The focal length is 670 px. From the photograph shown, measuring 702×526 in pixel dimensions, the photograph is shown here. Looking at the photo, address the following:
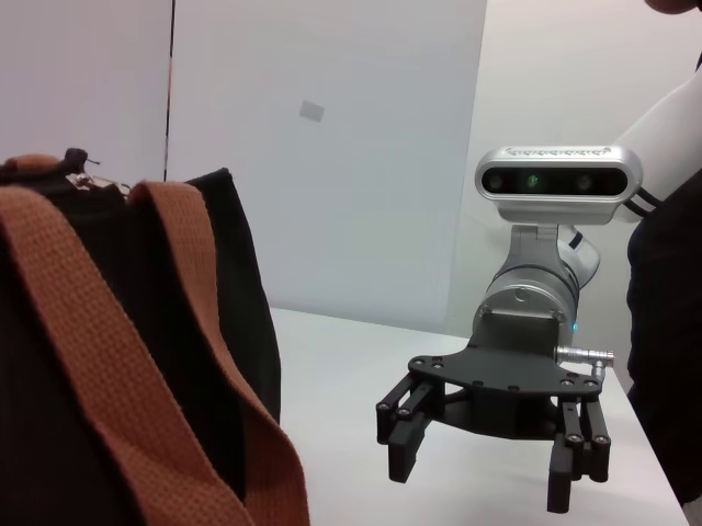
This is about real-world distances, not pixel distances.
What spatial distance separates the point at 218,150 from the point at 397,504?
593 mm

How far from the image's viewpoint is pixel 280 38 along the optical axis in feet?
2.842

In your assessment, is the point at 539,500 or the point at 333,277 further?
the point at 333,277

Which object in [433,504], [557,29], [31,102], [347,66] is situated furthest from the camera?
[557,29]

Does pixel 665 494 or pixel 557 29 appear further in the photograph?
pixel 557 29

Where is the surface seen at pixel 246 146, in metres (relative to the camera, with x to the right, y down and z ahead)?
(-0.131, -0.161, 0.901)

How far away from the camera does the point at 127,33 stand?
2.639 ft

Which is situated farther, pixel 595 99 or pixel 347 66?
pixel 595 99

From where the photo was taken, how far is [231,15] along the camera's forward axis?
87.1 centimetres

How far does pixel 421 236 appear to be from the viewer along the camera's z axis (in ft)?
2.924

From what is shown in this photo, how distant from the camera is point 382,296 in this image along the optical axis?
2.984 feet

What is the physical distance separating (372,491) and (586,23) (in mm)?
1554

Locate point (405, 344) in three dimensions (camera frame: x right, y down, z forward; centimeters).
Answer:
(7.6, 9.7, 81.8)

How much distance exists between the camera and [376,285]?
2.980 ft

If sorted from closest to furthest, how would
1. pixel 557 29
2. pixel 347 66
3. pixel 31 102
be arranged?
pixel 31 102 → pixel 347 66 → pixel 557 29

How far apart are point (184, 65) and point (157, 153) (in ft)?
0.408

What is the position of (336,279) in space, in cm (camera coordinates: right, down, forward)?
(-1.0, 1.9, 91.3)

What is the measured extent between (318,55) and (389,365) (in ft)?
1.351

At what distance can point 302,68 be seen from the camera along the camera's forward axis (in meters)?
0.870

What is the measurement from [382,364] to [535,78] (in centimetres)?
123.9

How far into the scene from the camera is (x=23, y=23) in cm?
63.8

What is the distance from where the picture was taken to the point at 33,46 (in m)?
0.657

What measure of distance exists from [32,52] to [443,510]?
56.4cm
